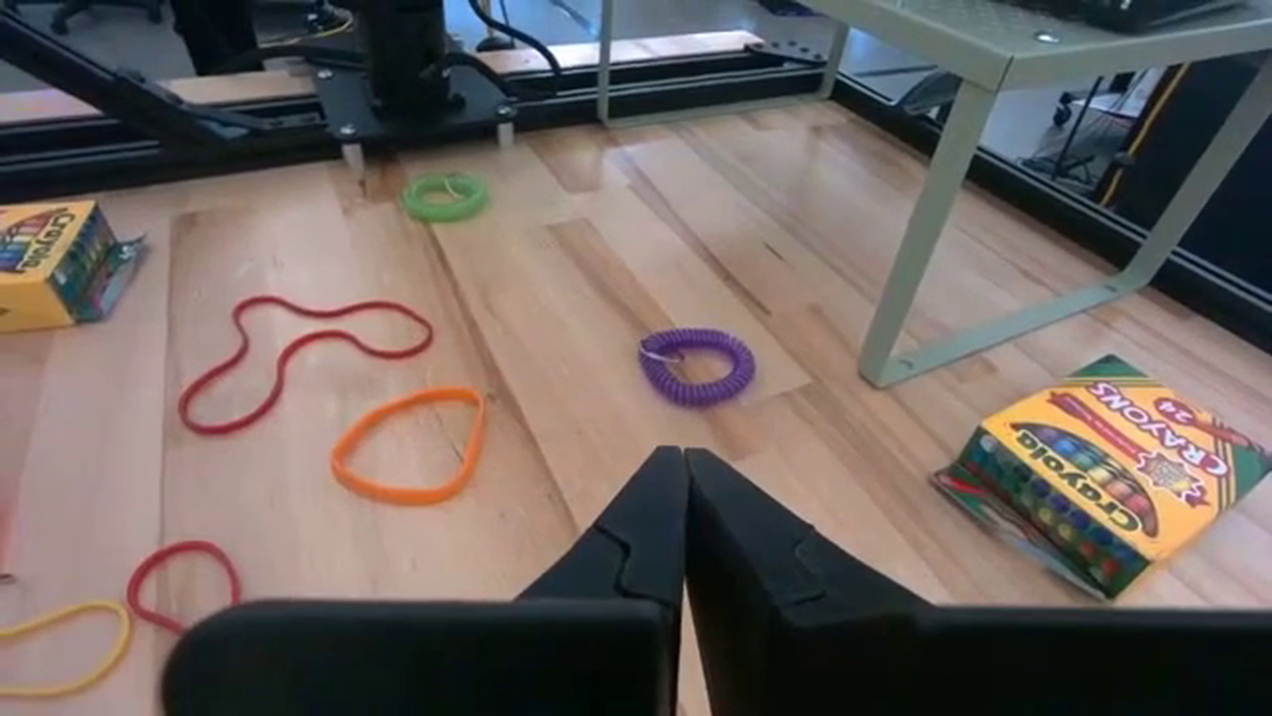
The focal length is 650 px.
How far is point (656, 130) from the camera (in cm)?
51.2
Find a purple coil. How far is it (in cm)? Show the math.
Pixel: (664, 345)
Edges: (642, 367), (754, 367)
Apparent size = 754 - 642 = 112 px
True size ≈ 5.4 cm
Depth = focal length × true size / apparent size = 650 × 5.4 / 112 = 31.3 cm
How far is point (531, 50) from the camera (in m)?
0.559
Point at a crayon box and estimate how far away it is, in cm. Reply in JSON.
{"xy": [1098, 470], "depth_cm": 24.7}
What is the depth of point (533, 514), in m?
0.246
